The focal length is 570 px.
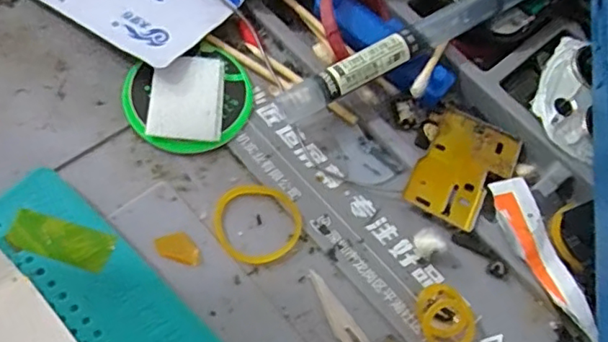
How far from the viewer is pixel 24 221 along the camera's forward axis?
0.14m

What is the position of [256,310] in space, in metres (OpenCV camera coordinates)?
(-0.012, 0.036, 0.145)

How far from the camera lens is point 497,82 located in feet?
0.59

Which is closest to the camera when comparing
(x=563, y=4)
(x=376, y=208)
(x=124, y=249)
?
(x=124, y=249)

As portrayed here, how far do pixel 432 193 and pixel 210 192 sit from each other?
0.06 m

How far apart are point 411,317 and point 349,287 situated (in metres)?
0.02

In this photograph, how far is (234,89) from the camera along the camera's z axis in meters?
0.17

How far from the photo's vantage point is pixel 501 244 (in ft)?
0.52

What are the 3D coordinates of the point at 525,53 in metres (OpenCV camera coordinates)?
(0.073, -0.039, 0.187)

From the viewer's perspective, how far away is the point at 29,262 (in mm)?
136

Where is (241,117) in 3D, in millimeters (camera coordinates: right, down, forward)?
(-19, -16, 169)

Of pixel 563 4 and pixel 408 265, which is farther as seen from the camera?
pixel 563 4

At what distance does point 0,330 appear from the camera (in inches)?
5.01

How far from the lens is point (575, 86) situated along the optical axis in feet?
0.58

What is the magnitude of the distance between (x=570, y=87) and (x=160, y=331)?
0.14 m

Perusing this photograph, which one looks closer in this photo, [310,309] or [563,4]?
[310,309]

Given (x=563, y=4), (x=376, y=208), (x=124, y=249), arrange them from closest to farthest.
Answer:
1. (x=124, y=249)
2. (x=376, y=208)
3. (x=563, y=4)

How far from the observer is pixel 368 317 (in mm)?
149

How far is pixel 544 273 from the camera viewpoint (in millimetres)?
154

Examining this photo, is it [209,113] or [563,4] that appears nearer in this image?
[209,113]

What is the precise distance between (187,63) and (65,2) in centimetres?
4.4

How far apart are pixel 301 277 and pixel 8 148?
0.09 metres
